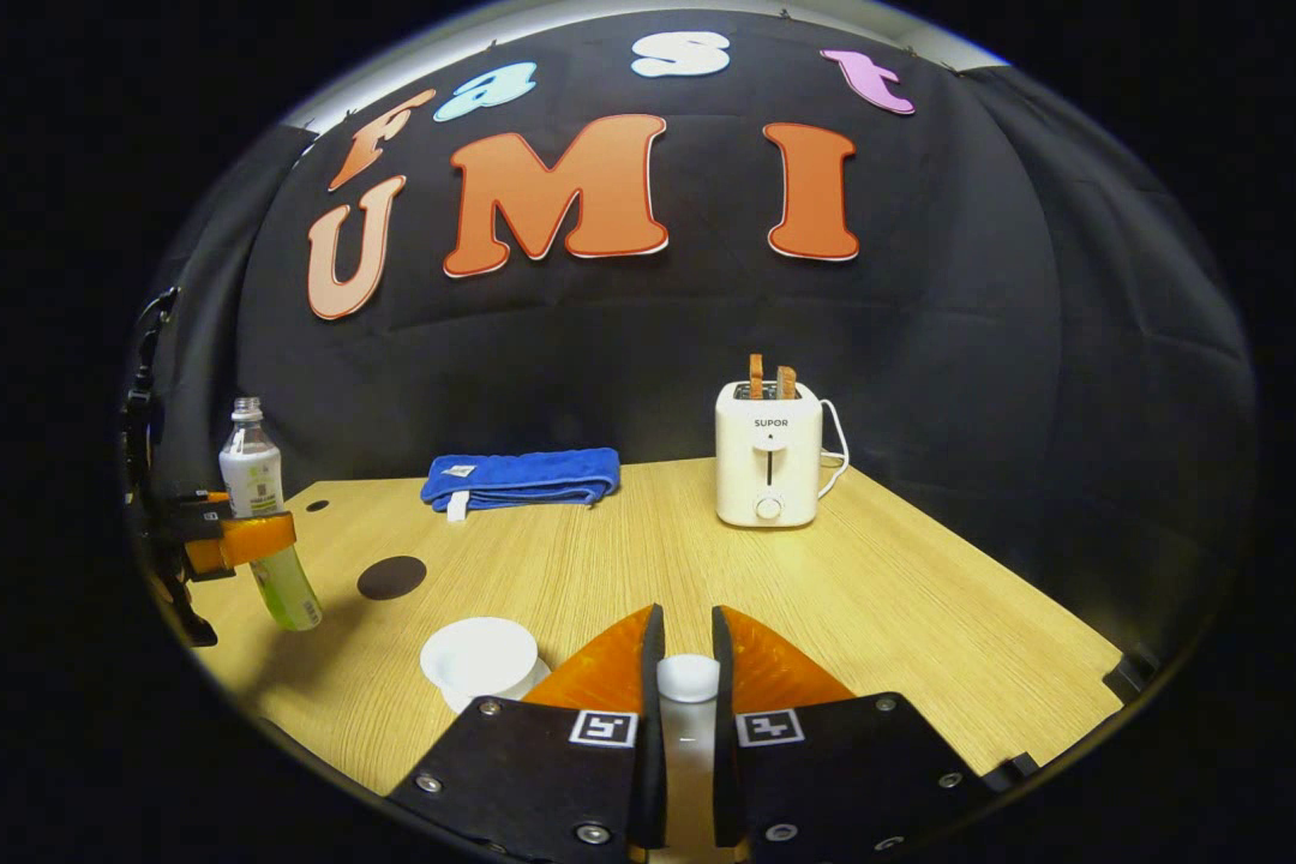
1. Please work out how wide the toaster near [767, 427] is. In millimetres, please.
124
